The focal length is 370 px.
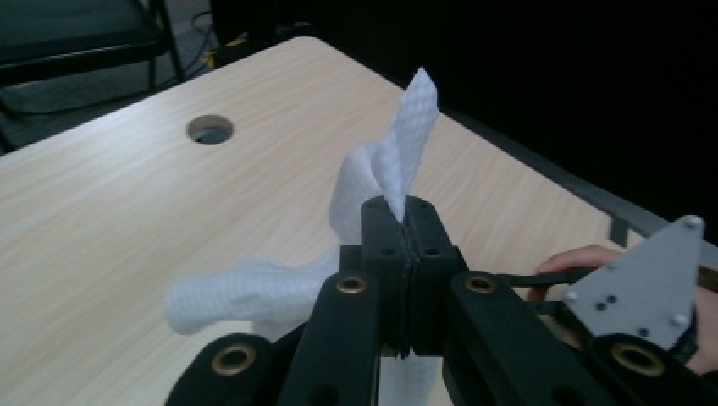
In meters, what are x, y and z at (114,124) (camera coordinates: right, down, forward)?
(-0.256, -0.082, 0.380)

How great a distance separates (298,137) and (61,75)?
749 mm

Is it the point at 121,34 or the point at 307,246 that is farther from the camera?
the point at 121,34

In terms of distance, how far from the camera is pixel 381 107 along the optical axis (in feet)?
1.61

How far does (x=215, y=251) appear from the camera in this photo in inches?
12.52

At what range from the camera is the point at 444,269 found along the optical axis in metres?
0.08

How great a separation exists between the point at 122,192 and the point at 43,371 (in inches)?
6.03

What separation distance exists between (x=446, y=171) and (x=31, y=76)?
2.978 feet

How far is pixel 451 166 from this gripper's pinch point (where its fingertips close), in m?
0.35

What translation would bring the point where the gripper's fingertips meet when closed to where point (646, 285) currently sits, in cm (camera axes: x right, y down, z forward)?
(15.7, 4.0, 9.8)

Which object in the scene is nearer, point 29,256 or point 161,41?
point 29,256

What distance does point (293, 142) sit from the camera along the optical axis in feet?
1.37

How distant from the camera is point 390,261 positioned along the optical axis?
8.1 cm

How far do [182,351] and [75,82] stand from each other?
1446 millimetres

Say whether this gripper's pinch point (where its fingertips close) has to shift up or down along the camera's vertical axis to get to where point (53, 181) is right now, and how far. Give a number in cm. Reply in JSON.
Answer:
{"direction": "up", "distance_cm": 2.7}

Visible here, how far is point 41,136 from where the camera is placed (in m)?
1.12

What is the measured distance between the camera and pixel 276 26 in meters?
1.32

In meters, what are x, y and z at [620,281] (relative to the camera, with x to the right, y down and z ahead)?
(0.156, 0.047, 0.218)

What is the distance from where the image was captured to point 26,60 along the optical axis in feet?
2.49

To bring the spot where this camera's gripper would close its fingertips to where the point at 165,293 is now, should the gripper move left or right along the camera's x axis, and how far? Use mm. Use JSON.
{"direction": "left", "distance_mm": 162}

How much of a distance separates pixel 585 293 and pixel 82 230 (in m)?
0.38

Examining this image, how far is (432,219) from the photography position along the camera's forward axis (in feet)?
0.32

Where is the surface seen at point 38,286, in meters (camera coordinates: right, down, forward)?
(-0.239, 0.062, 0.272)

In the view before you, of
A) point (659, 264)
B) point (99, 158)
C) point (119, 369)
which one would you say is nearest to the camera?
point (659, 264)

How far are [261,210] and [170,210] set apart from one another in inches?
3.18

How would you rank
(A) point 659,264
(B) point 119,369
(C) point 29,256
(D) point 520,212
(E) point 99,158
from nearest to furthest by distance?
(A) point 659,264 < (B) point 119,369 < (C) point 29,256 < (E) point 99,158 < (D) point 520,212

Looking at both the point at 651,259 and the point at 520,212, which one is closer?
the point at 651,259
